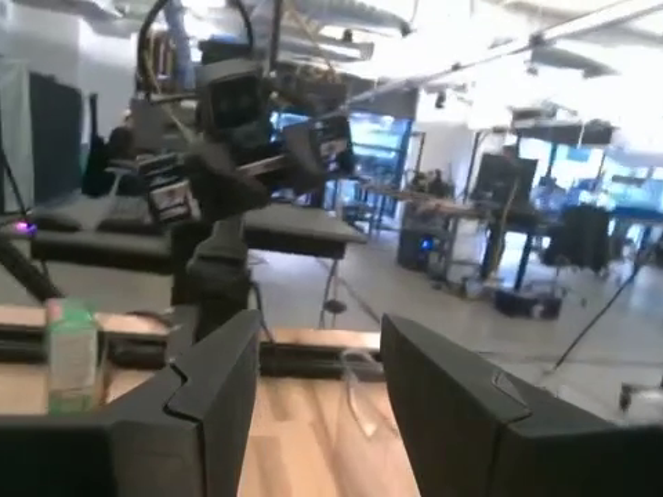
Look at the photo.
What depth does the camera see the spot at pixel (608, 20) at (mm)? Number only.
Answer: 4010
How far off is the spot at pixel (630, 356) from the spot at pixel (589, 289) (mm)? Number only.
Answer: 1340
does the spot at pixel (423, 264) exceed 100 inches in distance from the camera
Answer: Yes.
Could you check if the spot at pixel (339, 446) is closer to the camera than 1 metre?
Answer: Yes.
